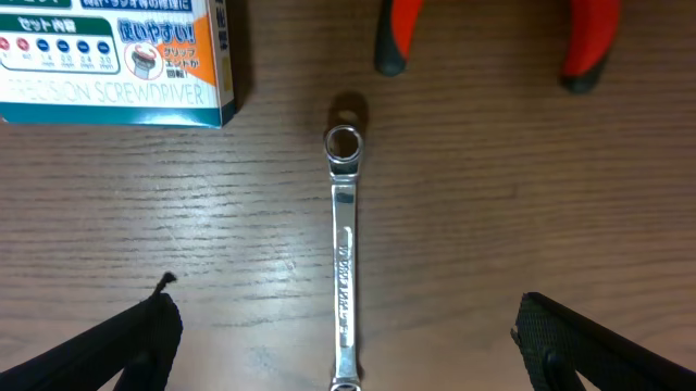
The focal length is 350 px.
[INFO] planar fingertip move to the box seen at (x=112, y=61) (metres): left 0.075; up 0.063
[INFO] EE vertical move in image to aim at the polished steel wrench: up
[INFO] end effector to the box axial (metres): 0.048
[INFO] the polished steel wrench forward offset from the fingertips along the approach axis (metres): 0.060
